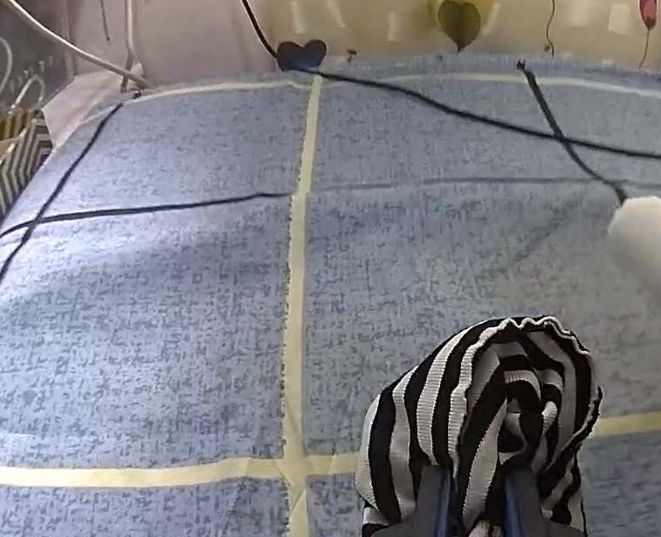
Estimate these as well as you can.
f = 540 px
the bunched black-and-white striped cloth at (499, 407) or the blue checked bedspread at (142, 320) in front: bunched black-and-white striped cloth
point-to-point distance the spot at (352, 239)–the bunched black-and-white striped cloth at (499, 407) (centimetres): 14.8
line length the blue checked bedspread at (142, 320) to the spot at (23, 282) (centimetres): 8.6
nearer the camera, the spot at (352, 239) or the spot at (103, 198): spot at (352, 239)
the spot at (429, 213) distance to camera (centimetres): 26.0
distance to the spot at (238, 114) minus distance to the spot at (356, 266) (centimetres): 13.1
distance between the spot at (235, 181) and the spot at (103, 198) (centimetres): 8.2
